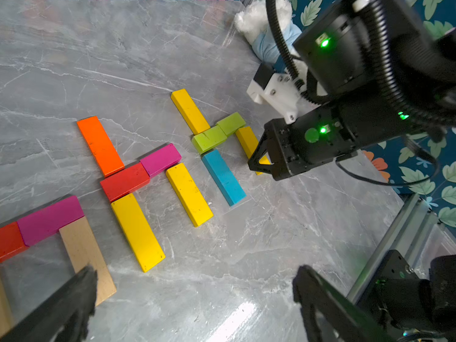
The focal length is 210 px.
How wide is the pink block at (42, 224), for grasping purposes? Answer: 3.0 cm
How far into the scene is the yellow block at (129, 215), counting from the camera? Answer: 26.5 cm
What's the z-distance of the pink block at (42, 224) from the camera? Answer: 23.1 cm
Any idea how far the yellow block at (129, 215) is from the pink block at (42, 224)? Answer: 9.3 cm
